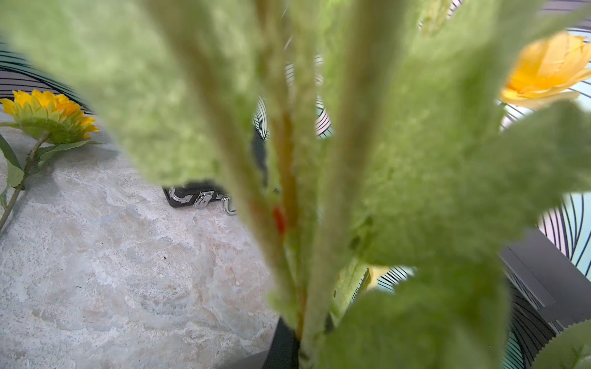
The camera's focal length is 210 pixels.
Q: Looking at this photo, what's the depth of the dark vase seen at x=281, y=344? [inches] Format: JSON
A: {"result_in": 2.5}
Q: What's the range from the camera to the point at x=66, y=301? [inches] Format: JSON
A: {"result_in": 9.5}
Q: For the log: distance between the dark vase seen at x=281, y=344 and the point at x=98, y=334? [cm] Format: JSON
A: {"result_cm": 31.5}
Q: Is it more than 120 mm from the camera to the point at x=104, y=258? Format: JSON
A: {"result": true}
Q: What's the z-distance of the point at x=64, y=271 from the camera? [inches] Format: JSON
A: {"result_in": 10.0}
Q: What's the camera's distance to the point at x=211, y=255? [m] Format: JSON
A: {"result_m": 0.389}
